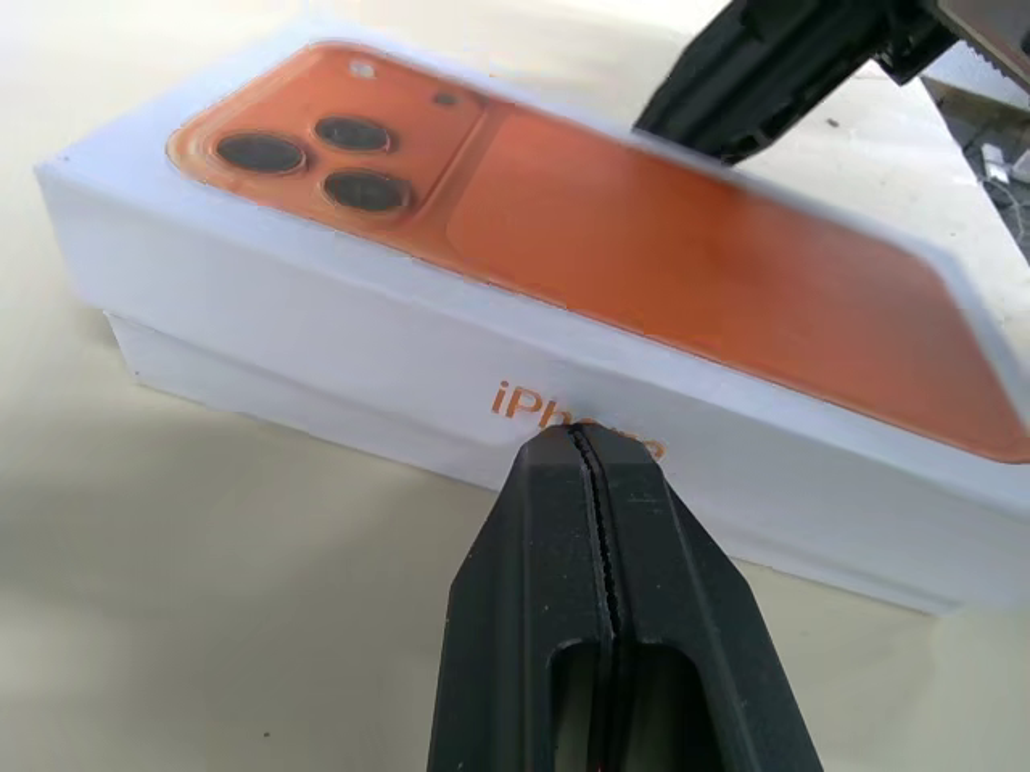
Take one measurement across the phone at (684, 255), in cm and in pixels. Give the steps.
Physical span ≈ 15.6 cm
Edge pixels: (228, 95), (988, 362)
Span in pixels = √((988 - 228)² + (362 - 95)²) = 806 px
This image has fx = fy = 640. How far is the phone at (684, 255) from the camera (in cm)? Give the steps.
Depth = focal length × physical span / span in pixels = 640 × 15.6 / 806 = 12.4 cm
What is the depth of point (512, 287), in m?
0.10
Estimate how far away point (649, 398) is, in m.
0.09
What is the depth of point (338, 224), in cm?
9.8
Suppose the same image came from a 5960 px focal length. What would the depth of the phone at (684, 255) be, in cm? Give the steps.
Depth = focal length × physical span / span in pixels = 5960 × 15.6 / 806 = 115.4 cm
